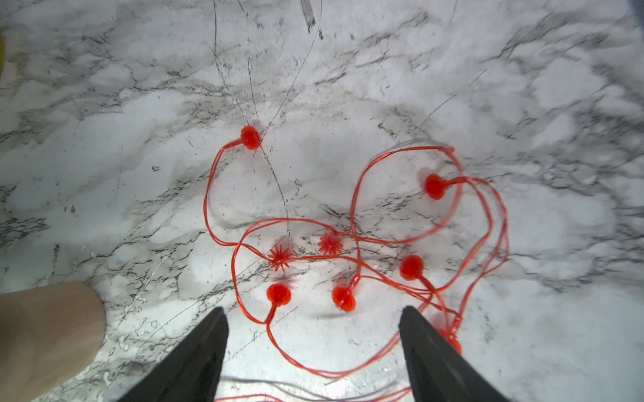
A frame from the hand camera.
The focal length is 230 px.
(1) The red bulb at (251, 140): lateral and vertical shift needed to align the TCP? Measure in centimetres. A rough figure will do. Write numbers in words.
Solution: Left: six centimetres, up: four centimetres.
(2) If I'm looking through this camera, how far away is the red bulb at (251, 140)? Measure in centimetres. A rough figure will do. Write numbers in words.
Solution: Twenty centimetres.
